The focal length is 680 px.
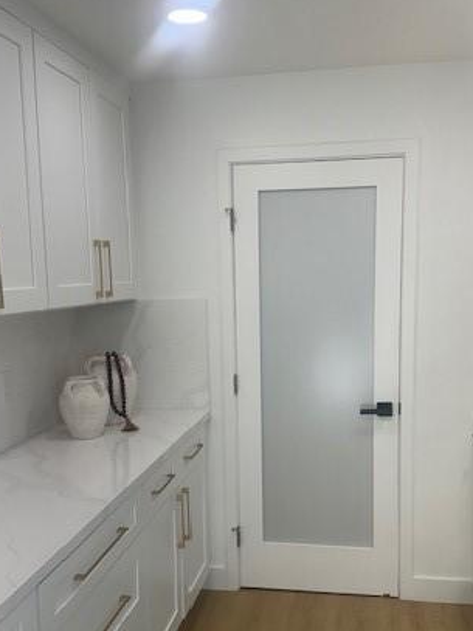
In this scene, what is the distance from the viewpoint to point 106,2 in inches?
88.9

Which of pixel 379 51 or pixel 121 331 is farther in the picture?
pixel 121 331

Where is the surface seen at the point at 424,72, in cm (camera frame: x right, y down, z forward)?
(80, -104, 298)

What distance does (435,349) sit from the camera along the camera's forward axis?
3.04m

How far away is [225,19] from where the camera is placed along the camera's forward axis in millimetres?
2413

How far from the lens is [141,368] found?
131 inches

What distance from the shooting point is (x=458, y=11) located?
2382 millimetres

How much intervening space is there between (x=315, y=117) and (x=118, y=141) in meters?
0.87

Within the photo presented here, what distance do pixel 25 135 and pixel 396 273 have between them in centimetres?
166

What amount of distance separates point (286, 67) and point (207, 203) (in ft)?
2.24

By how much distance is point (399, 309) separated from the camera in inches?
121

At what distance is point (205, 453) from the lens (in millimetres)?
3246

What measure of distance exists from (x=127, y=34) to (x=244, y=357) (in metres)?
1.45

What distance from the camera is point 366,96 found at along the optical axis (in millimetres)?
3035

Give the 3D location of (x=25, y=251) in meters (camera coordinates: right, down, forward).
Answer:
(-0.67, -0.20, 2.20)

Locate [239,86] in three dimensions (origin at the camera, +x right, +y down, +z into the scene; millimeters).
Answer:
(16, -1026, 3146)

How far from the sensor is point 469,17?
244cm

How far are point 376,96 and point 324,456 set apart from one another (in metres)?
1.64

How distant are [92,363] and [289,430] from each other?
97 cm
